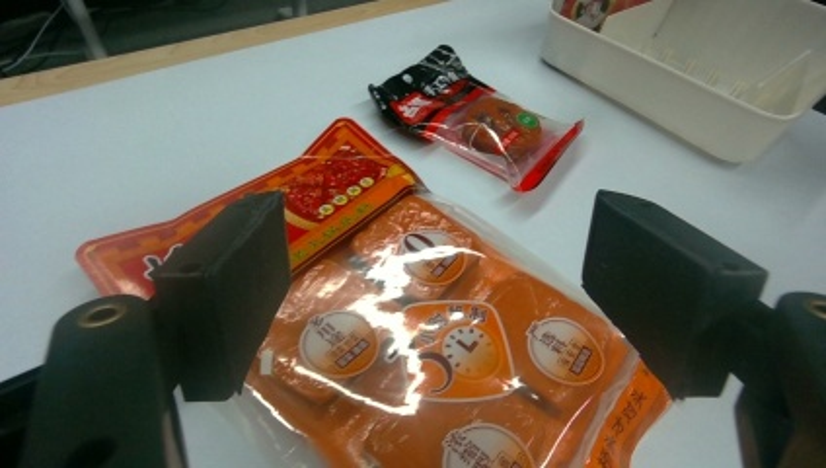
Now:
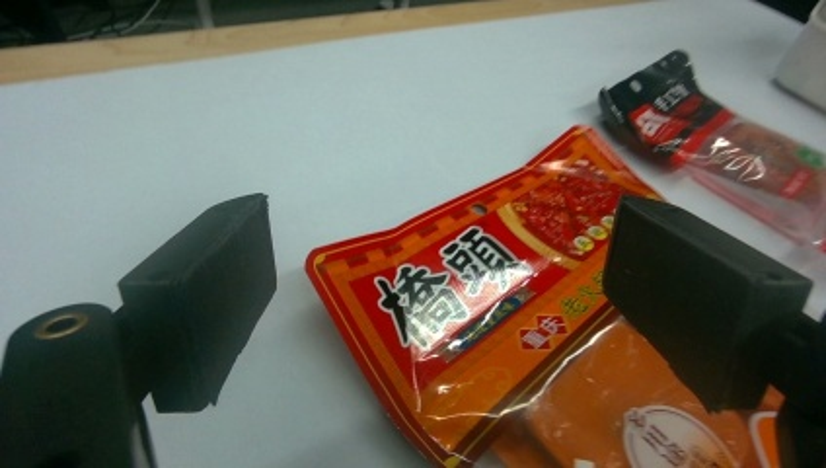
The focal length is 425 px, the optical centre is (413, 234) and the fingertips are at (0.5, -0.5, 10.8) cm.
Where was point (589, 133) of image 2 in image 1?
[349, 123]
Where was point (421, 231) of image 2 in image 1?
[195, 218]
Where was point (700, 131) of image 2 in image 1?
[448, 110]
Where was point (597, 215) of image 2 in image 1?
[345, 187]
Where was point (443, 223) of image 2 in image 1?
[215, 210]
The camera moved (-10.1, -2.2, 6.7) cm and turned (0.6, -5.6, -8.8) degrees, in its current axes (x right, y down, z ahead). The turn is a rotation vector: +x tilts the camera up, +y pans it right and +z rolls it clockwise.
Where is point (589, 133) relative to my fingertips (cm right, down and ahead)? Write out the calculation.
Same point in image 1: (349, 123)
Lens distortion: small
Without the rotation = (349, 123) rotated by (-0.6, 5.6, 8.8) degrees = (408, 123)
Disparity in x = 408 - 589 = -181 px
Pixels from centre = 408 - 413 = -5 px
Depth = (focal length * move right - pixels from centre * move ahead) / disparity = (425 * (-10.1) - (-5) * 6.7) / (-181) = (-4292.5 - (-33.5)) / (-181) = -4259 / (-181) = 23.5 cm
Right of the camera = (x - centre x) * depth / focal length = (589 - 413) * 23.5 / 425 = 9.7 cm
Down from the camera = (y - centre y) * depth / focal length = (133 - 234) * 23.5 / 425 = -5.6 cm
From the fingertips = (right, down, depth) - fingertips = (9.7, -5.6, 23.5) - (0.5, -0.5, 10.8) = (9.2, -5.1, 12.7) cm
Between the fingers? no
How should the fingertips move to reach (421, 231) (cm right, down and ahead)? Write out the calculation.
Same point in image 1: (195, 218)
Lens distortion: small
Without the rotation = (195, 218) rotated by (-0.6, 5.6, 8.8) degrees = (249, 194)
Disparity in x = 249 - 421 = -172 px
Pixels from centre = 249 - 413 = -164 px
Depth = (focal length * move right - pixels from centre * move ahead) / disparity = (425 * (-10.1) - (-164) * 6.7) / (-172) = (-4292.5 - (-1098.8)) / (-172) = -3193.7 / (-172) = 18.6 cm
Right of the camera = (x - centre x) * depth / focal length = (421 - 413) * 18.6 / 425 = 0.4 cm
Down from the camera = (y - centre y) * depth / focal length = (231 - 234) * 18.6 / 425 = -0.1 cm
From the fingertips = (right, down, depth) - fingertips = (0.4, -0.1, 18.6) - (0.5, -0.5, 10.8) = (-0.1, 0.4, 7.8) cm
Between the fingers? no
